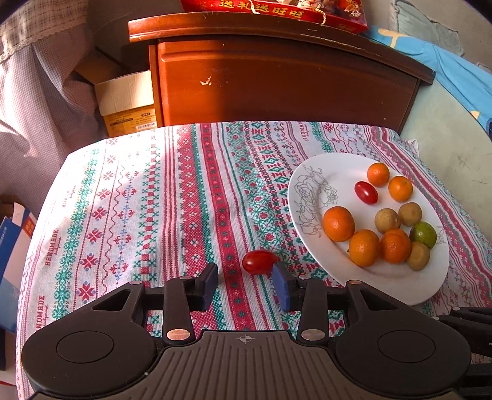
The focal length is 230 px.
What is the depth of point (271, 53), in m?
0.242
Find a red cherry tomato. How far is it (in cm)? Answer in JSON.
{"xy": [258, 261], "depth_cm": 16.8}
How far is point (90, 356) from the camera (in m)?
0.044
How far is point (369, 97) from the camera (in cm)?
30.5
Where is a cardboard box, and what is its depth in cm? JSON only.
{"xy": [125, 99], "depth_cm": 35.2}
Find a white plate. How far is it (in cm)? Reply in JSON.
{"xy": [323, 182], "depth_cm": 24.3}
